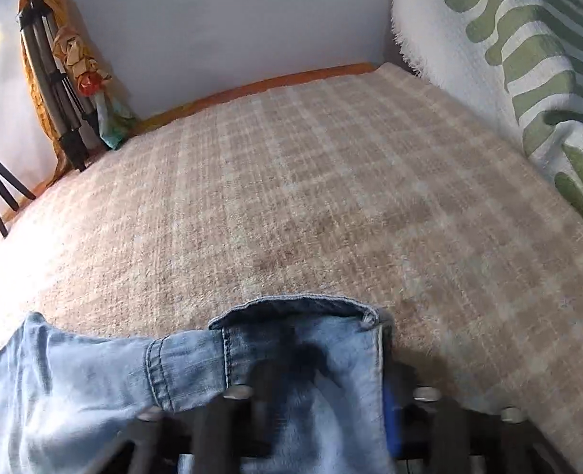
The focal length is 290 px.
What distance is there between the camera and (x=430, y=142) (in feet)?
0.705

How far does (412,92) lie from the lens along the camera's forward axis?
27.8 cm

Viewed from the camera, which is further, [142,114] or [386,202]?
[142,114]

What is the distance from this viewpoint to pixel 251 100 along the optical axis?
12.84 inches

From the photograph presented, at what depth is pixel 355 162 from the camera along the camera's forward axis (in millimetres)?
206

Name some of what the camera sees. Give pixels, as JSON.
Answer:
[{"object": "pants", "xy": [306, 326]}]

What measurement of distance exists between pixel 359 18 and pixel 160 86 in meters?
0.328

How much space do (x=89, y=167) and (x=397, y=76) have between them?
1.374 ft

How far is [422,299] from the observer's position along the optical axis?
134 millimetres

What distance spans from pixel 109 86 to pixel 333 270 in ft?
1.461

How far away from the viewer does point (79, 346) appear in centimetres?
15.4

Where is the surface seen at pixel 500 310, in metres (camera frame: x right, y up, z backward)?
(0.106, -0.036, -0.120)

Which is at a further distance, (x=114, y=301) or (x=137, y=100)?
(x=137, y=100)

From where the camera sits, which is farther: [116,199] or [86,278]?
[116,199]

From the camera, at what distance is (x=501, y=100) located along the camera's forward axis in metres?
0.229

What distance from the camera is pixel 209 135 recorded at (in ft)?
0.940

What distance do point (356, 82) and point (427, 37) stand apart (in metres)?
0.115

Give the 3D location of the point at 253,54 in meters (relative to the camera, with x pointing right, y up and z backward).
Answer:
(-0.066, 0.282, -0.392)
